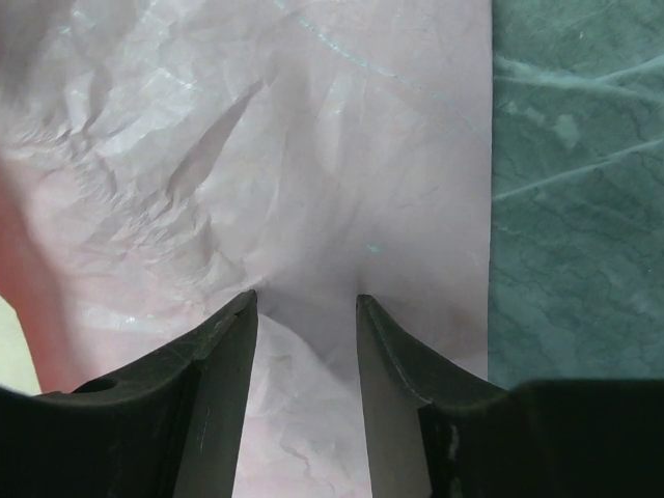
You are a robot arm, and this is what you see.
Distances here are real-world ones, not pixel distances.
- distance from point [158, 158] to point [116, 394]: 9.2 cm
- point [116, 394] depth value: 6.5 cm
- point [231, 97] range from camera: 13.0 cm
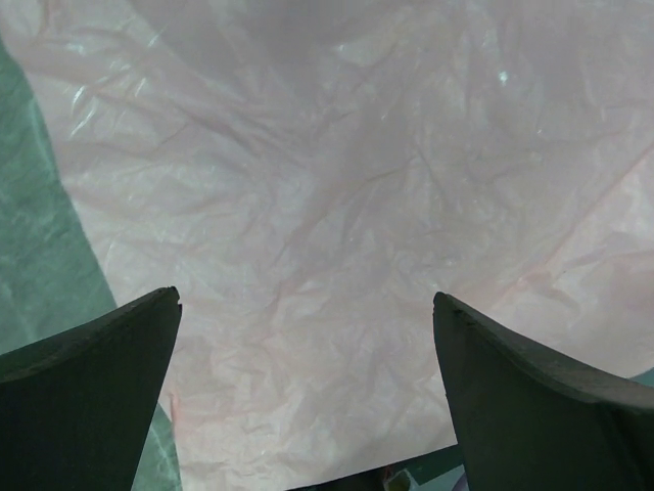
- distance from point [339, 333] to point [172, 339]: 22.7 cm
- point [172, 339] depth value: 14.2 cm
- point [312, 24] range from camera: 25.5 cm
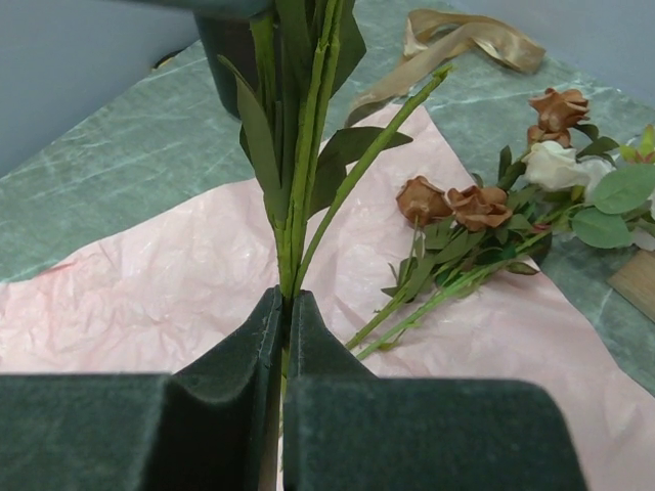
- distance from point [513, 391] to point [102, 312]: 47.0 cm
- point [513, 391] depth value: 3.3 cm
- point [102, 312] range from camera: 43.3 cm
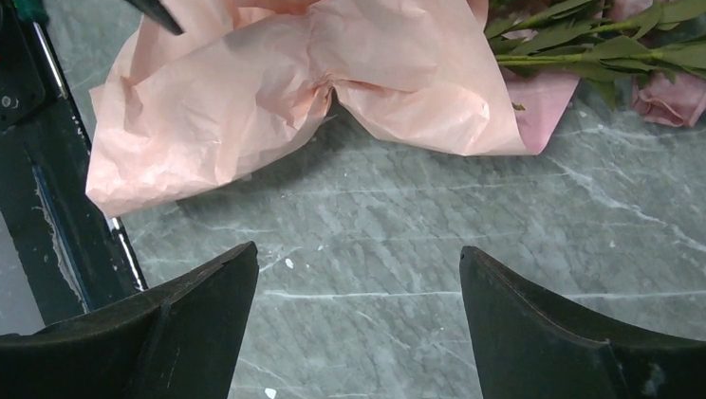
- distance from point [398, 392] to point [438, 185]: 15.4 cm
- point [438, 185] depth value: 28.6 cm
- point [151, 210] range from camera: 36.1 cm
